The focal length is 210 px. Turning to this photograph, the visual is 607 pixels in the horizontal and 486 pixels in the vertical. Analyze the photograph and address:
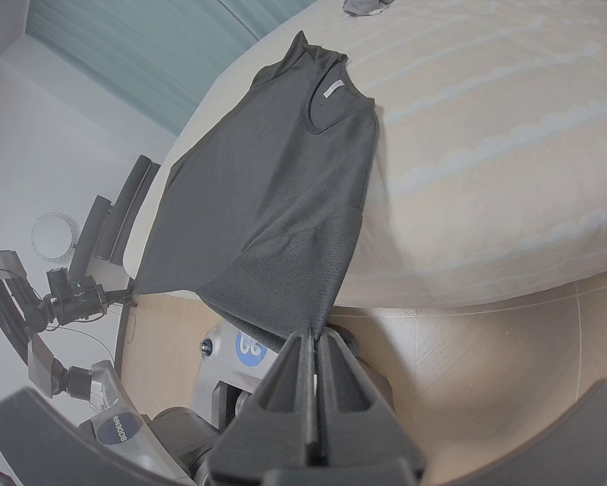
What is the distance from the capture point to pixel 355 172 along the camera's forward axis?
14.8cm

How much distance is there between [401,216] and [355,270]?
6.2 cm

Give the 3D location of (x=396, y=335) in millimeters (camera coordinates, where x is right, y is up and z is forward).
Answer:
(229, -234, 469)

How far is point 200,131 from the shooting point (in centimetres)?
60.9

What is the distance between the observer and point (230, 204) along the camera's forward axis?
0.883 feet

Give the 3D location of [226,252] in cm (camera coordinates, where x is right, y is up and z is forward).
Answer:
(-8.9, -1.1, 23.5)

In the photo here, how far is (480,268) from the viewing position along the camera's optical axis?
12.5cm

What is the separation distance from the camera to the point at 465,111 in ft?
0.39

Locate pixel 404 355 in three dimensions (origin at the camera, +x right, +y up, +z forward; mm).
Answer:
(239, -273, 438)

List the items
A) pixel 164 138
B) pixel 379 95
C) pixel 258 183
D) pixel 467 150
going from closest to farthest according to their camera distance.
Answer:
pixel 467 150 < pixel 379 95 < pixel 258 183 < pixel 164 138

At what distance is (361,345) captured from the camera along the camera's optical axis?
1.676ft

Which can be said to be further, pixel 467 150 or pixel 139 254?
pixel 139 254

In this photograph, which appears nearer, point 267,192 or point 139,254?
point 267,192

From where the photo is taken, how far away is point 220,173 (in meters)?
0.33

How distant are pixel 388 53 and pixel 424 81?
10.2cm

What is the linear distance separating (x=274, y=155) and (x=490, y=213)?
225 millimetres

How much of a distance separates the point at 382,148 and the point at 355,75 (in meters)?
0.16

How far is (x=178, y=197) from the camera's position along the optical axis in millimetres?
442

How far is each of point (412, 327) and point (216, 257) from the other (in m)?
0.47

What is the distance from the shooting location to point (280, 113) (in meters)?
0.28

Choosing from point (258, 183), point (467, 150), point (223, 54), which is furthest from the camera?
point (223, 54)

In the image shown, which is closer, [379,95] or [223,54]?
[379,95]

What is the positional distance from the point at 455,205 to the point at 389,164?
2.44 inches
